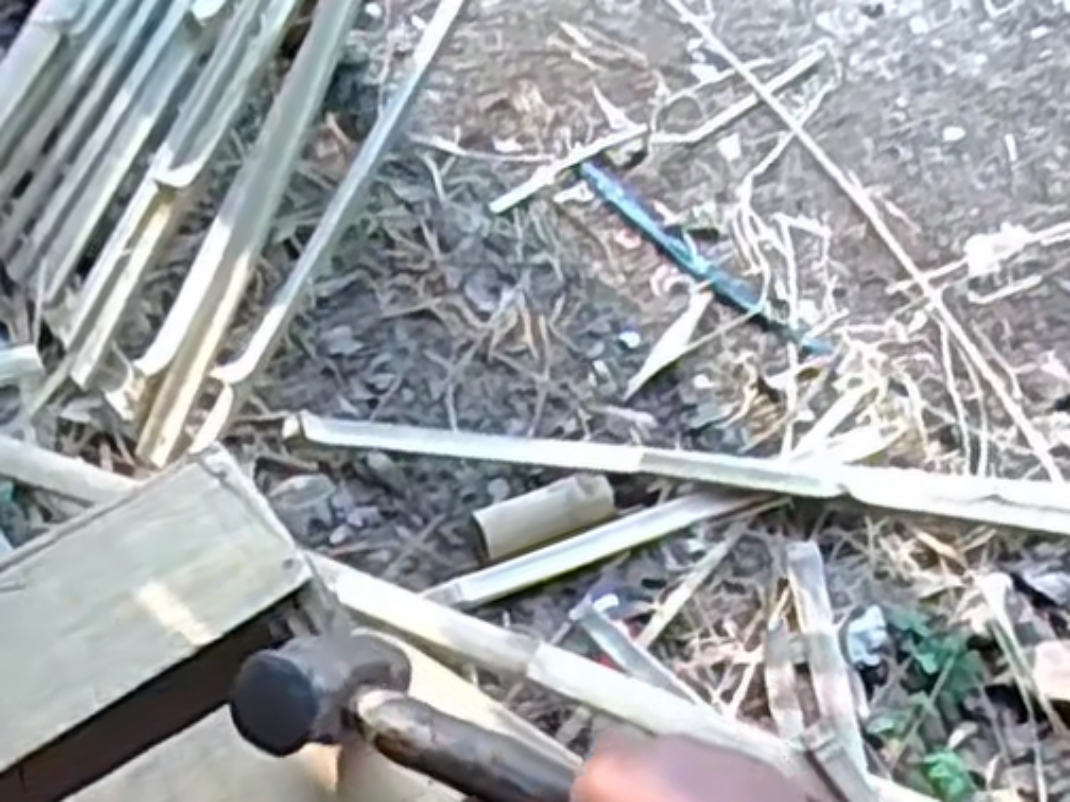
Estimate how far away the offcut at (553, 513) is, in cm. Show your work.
Edges: (478, 540), (613, 489)
Real span: about 10.3 cm
Span in the image = sqrt((613 - 478)^2 + (540 - 489)^2) = 144 px
Focal length: about 1420 px
Distance from the camera = focal length * real span / span in the image = 1420 * 10.3 / 144 = 101.6 cm
